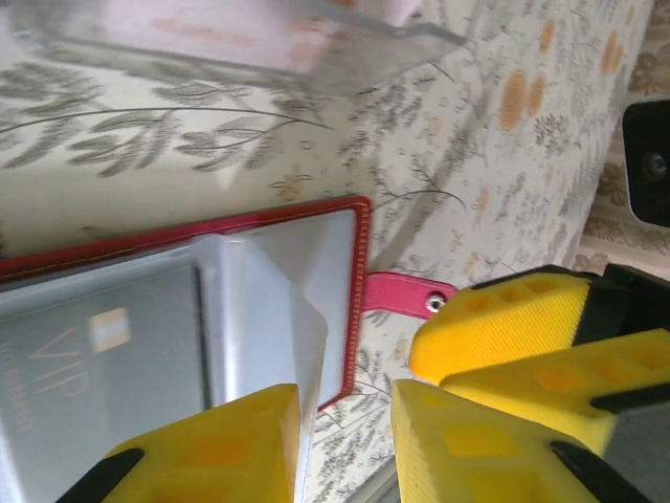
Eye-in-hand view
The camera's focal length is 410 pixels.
Identify whichever of the surface at (142,420) and the pinkish card at (209,31) lies farther from the camera.
The surface at (142,420)
Could you estimate how far the grey VIP card at (94,355) is from the camera? [m]
0.11 m
Check whether the surface at (286,36) lies at a greater depth than the surface at (330,445).
No
How far off is the surface at (52,111) from whoever took this picture? [m]
0.09 m
Compare the depth of the surface at (338,152) and the surface at (362,314); which is closer to the camera?
The surface at (338,152)
Checking: how far is the surface at (440,345) from my camera right now? [m]
0.13 m
